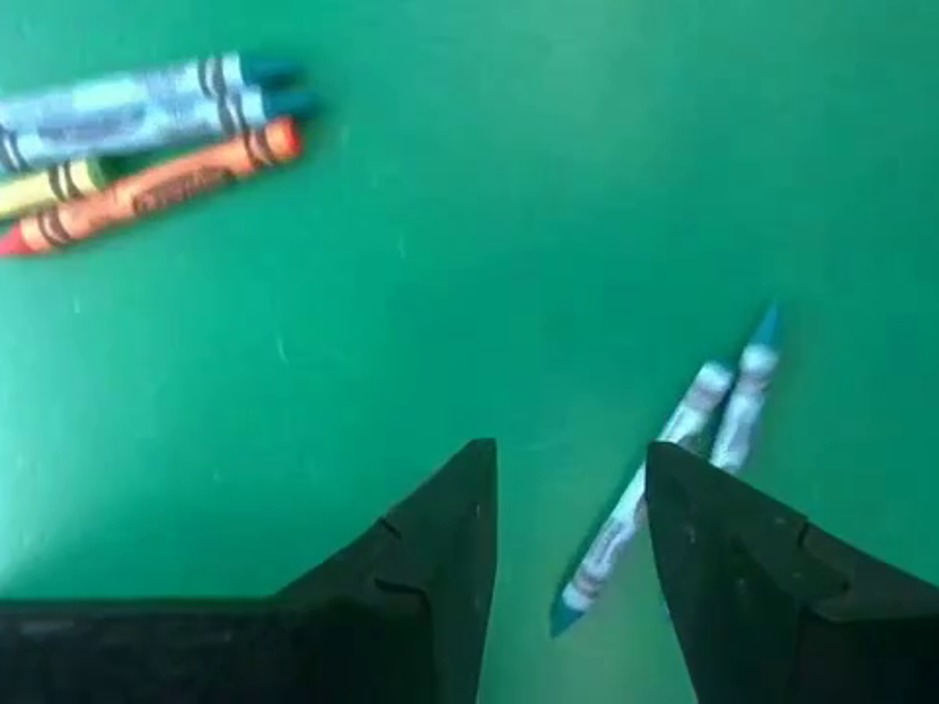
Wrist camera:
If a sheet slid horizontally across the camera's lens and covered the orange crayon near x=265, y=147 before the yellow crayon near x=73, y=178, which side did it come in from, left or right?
Right
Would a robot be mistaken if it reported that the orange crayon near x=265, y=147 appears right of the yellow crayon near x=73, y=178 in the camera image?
No
